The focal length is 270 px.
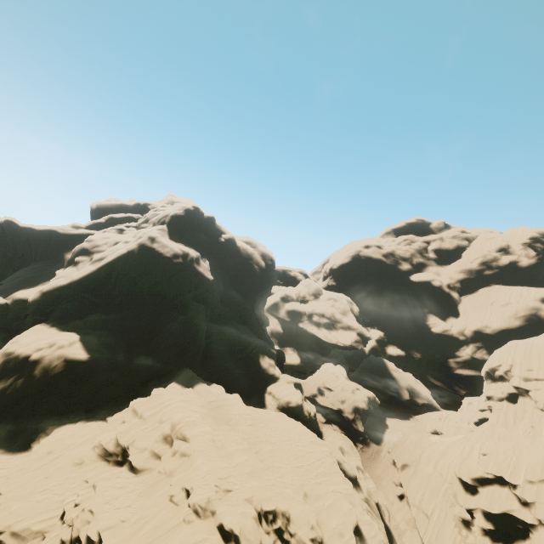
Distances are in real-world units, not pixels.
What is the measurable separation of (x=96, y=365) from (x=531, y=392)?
6513 cm

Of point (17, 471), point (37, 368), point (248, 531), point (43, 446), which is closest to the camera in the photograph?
point (248, 531)

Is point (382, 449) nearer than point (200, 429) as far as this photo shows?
No

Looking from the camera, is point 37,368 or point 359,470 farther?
point 359,470

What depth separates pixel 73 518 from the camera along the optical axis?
17016 mm

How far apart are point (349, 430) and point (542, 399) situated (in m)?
31.4

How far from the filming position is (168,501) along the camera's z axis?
18.2m

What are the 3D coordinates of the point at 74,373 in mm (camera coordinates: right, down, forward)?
(-21865, 11238, 30094)

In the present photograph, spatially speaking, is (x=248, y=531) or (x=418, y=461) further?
(x=418, y=461)

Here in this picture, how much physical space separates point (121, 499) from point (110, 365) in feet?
59.2

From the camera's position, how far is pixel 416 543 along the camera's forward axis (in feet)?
114

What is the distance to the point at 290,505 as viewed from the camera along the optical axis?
2175cm

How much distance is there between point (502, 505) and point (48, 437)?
48.9m

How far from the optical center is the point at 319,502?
79.2ft

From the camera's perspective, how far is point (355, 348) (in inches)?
3022

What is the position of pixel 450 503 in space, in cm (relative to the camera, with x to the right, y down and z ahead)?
(2371, 3084, 3622)

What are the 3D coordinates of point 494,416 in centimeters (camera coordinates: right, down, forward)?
(4066, 2651, 4975)

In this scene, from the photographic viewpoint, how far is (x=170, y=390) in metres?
30.2

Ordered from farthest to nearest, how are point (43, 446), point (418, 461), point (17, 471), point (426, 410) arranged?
point (426, 410)
point (418, 461)
point (43, 446)
point (17, 471)

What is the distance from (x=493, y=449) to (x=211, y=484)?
134 ft

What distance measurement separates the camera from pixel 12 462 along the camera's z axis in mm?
22281

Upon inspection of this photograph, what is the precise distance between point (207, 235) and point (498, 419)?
66689mm

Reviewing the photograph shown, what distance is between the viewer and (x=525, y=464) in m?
32.8
